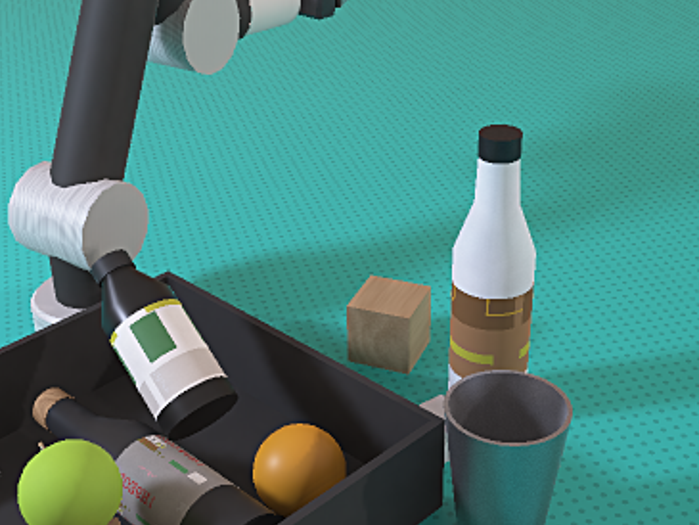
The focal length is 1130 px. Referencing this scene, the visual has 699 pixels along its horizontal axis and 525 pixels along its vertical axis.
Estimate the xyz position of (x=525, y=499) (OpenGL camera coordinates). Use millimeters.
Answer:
(110, -149, -710)

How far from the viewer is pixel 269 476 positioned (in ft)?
2.44

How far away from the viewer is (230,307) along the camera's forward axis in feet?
2.90

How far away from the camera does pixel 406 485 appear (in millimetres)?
746

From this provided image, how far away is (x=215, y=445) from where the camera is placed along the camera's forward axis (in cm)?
84.8

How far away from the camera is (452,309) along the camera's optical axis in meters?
0.84

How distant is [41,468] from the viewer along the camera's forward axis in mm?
660

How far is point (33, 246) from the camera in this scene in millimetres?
946

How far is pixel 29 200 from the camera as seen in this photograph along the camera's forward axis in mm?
930

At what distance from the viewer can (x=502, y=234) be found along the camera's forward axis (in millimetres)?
796

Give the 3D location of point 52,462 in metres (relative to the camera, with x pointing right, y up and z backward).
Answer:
(-0.176, -0.119, -0.661)
